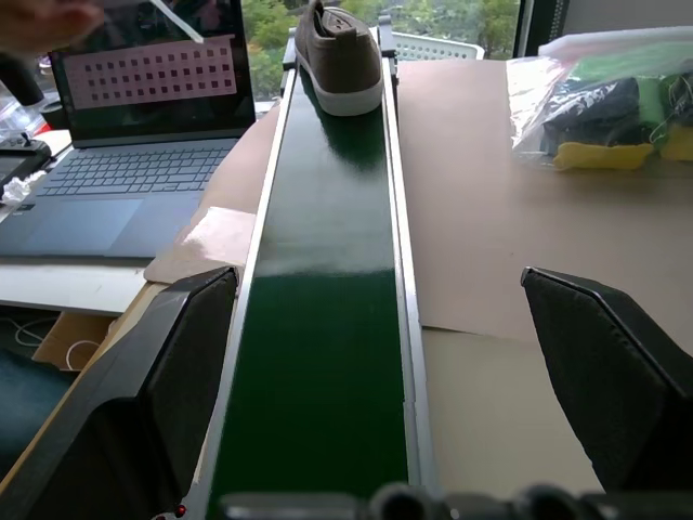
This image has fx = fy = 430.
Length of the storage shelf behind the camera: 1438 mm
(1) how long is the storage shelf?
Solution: 1438 mm
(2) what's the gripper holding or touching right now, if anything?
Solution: Nothing, the jaws are open and empty
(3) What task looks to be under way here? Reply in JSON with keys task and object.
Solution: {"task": "likely picking an item from a conveyor belt", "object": "brown shoe with white sole"}
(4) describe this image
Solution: Two open black gripper jaws frame a narrow green conveyor belt with a brown, white-soled shoe at its far end, with a laptop on the left and a clear plastic bag of coloured items on the right.
(5) I want to know how far the spot at (156, 432) is from the camera. Use a full sentence.
Solution: The camera depth at the spot at (156, 432) is 6.2 centimeters.
(6) Quick one: the spot at (119, 112) or the spot at (412, 48), which is farther out from the camera? Use a full sentence.
Solution: Checking the spot at (412, 48) against the spot at (119, 112), the farther from the camera turns out to be the spot at (412, 48).
(7) ok so the laptop at (142, 119) and the green conveyor belt at (326, 325), which one is further away from the camera in this shot
Use a full sentence.
Solution: When the laptop at (142, 119) and the green conveyor belt at (326, 325) are compared by camera distance, the farther is the laptop.
(8) Given the spot at (414, 56) and the spot at (337, 83), return the one farther from the camera. Use a full sentence.
Solution: Of the spot at (414, 56) and the spot at (337, 83), the one with the larger depth is the spot at (414, 56).
